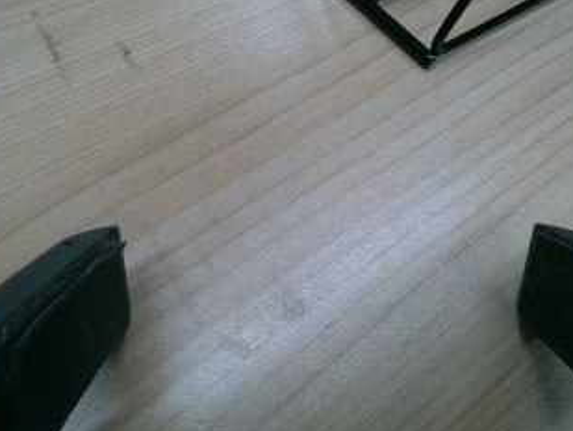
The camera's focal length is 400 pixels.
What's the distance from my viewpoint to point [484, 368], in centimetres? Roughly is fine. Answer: 9
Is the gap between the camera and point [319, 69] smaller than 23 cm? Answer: Yes
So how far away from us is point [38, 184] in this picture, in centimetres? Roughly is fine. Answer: 11
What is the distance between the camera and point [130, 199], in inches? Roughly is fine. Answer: 4
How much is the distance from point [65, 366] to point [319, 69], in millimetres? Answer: 110
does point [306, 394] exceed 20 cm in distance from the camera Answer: No
